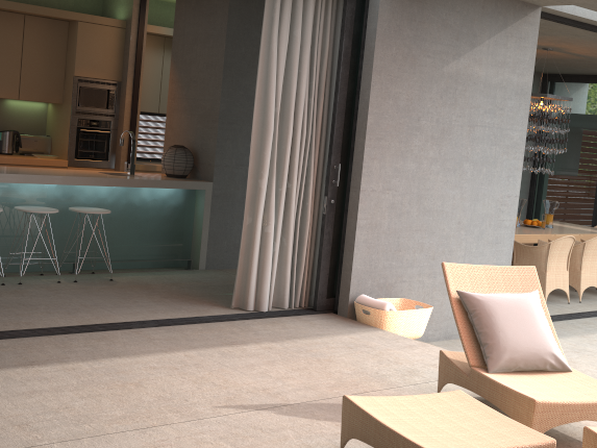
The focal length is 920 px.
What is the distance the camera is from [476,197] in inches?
343

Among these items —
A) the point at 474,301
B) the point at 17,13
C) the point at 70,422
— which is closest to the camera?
the point at 70,422

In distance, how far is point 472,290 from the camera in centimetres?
571

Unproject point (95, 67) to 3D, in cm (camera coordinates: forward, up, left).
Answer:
(1058, 180, 233)

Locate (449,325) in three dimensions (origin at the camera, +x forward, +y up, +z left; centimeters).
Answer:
(871, -96, -143)

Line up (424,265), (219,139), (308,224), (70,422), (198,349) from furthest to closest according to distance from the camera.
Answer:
(219,139) → (424,265) → (308,224) → (198,349) → (70,422)

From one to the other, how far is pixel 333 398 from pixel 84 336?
193 cm

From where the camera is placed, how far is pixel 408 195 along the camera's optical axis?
8.09 m

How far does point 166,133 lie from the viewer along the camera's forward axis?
33.0ft

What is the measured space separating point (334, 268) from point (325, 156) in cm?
97

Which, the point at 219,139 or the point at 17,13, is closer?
the point at 219,139

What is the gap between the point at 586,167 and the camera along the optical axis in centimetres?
1628

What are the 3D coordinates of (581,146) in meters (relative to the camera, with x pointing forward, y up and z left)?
(16.35, 1.39, -5.08)

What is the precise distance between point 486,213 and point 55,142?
509cm

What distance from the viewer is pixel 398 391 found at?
576 centimetres

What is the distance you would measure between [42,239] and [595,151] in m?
10.9

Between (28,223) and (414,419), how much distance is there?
4835 millimetres

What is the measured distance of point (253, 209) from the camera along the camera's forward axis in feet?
24.8

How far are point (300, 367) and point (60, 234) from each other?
3416 millimetres

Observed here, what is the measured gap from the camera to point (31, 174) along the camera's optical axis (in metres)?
8.17

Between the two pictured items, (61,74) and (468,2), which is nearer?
(468,2)

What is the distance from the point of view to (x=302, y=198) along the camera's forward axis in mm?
7895

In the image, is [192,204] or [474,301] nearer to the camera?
[474,301]
